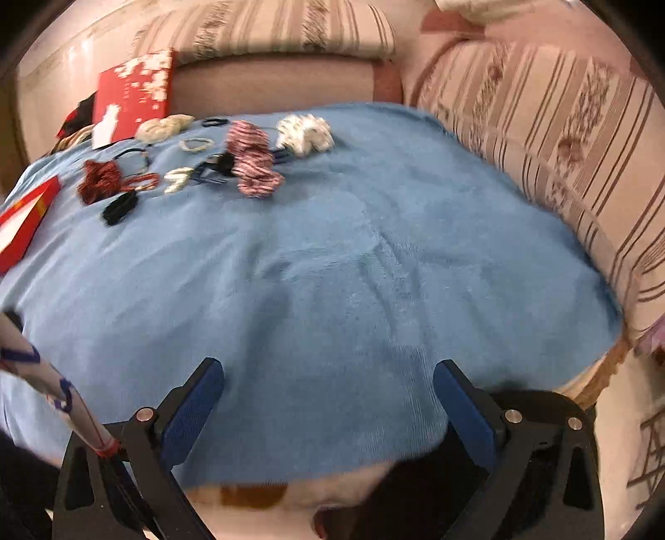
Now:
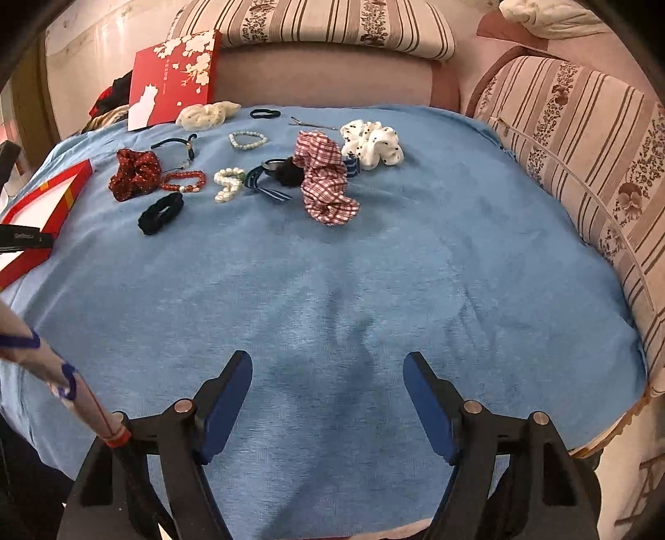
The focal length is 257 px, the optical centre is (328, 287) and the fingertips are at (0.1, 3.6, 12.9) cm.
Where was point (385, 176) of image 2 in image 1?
[317, 159]
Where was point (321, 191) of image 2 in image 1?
[247, 168]
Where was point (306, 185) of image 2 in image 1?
[236, 166]
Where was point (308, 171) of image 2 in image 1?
[237, 154]
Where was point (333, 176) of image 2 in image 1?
[258, 155]
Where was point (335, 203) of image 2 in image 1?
[259, 176]
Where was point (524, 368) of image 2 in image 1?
[454, 296]
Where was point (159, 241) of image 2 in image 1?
[117, 230]
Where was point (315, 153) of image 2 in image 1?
[241, 137]
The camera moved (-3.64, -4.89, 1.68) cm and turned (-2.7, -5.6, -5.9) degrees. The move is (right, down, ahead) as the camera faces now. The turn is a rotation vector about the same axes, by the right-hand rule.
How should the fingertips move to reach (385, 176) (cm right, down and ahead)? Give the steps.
In image 1: (317, 159)
Lens distortion: too large to triangulate
Depth by eye: about 27.2 cm
Right of the camera: about 6.7 cm
Down from the camera: about -12.9 cm
From the fingertips = (right, down, depth) - fingertips = (6.7, -12.9, 27.2) - (0.1, 3.6, 12.9) = (6.6, -16.5, 14.3) cm
Would the fingertips close on that exact spot? no
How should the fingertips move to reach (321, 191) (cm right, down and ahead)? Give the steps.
In image 1: (247, 168)
Lens distortion: too large to triangulate
Depth by eye: about 18.6 cm
Right of the camera: about -0.5 cm
Down from the camera: about -7.4 cm
From the fingertips = (right, down, depth) - fingertips = (-0.5, -7.4, 18.6) - (0.1, 3.6, 12.9) = (-0.6, -11.0, 5.7) cm
Would the fingertips close on that exact spot? no
